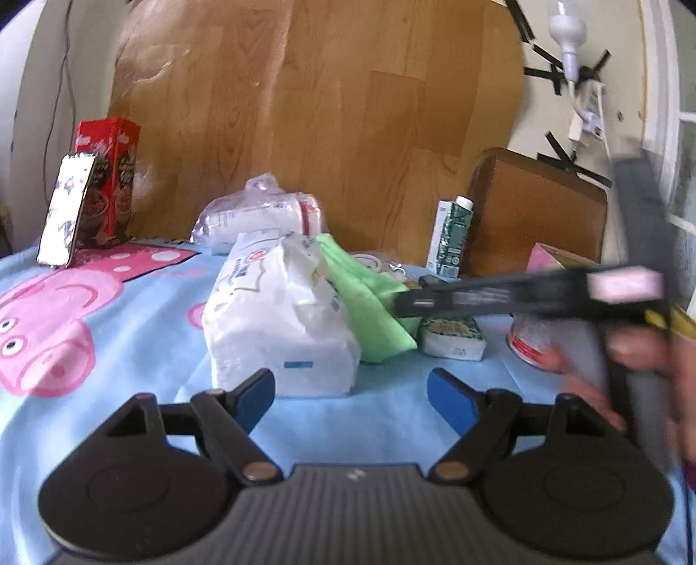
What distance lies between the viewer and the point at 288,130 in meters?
0.47

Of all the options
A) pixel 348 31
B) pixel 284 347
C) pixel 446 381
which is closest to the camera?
pixel 446 381

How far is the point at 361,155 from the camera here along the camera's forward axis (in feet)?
1.63

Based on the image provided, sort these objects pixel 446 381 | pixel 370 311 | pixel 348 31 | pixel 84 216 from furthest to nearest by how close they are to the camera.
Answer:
pixel 348 31 > pixel 84 216 > pixel 370 311 > pixel 446 381

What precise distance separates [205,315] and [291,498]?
13.8 centimetres

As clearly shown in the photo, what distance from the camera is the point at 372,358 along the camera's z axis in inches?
9.18

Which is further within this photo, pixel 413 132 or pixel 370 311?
pixel 413 132

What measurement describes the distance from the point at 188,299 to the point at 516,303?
26.7 cm

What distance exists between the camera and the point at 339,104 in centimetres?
45.8

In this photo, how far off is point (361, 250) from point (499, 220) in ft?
0.84

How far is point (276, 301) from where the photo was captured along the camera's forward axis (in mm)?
170

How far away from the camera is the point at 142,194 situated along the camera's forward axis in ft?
1.58

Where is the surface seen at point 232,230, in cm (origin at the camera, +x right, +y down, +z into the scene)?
(-16.2, -8.8, 39.6)

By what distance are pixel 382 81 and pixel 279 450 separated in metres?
0.52

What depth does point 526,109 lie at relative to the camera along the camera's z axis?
1.551ft

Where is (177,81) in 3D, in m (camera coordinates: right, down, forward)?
(-0.313, -0.382, 0.409)

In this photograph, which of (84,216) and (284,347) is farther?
(84,216)

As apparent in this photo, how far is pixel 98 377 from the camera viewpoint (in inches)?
6.21

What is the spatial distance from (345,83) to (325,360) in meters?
0.46

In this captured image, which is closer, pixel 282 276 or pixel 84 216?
pixel 282 276

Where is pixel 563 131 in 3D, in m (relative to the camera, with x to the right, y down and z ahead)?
(0.417, -0.336, 0.488)

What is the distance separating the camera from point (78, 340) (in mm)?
178

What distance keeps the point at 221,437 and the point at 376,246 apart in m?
0.51
